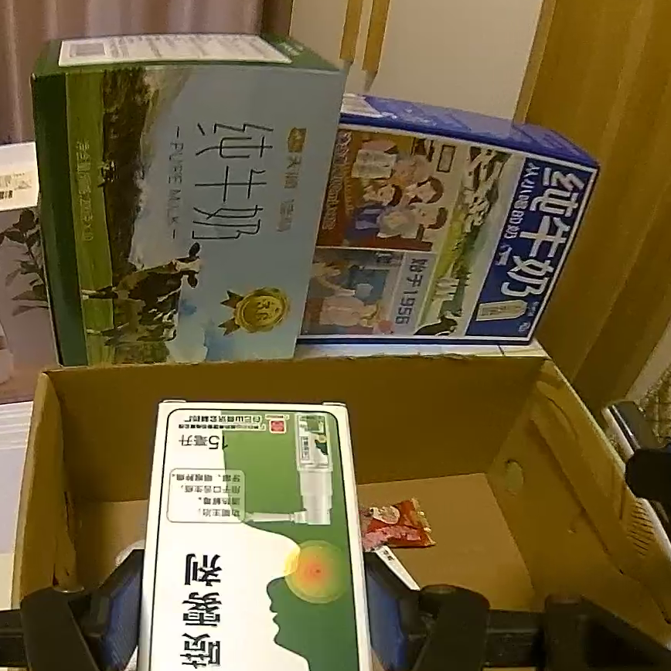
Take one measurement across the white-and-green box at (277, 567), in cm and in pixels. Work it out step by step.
Physical size ~ 5.3 cm
Opposite edges: (145, 567), (363, 567)
Size in the image = 363 - 145 = 218 px
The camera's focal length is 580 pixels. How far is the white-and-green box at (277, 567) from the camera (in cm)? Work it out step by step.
Distance from the camera = focal length * physical size / size in the image = 580 * 5.3 / 218 = 14.1 cm
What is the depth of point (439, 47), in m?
0.602
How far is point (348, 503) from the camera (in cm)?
14.8
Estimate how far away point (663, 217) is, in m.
0.649
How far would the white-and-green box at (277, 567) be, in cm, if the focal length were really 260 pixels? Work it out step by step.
Distance from the camera = focal length * physical size / size in the image = 260 * 5.3 / 218 = 6.3 cm
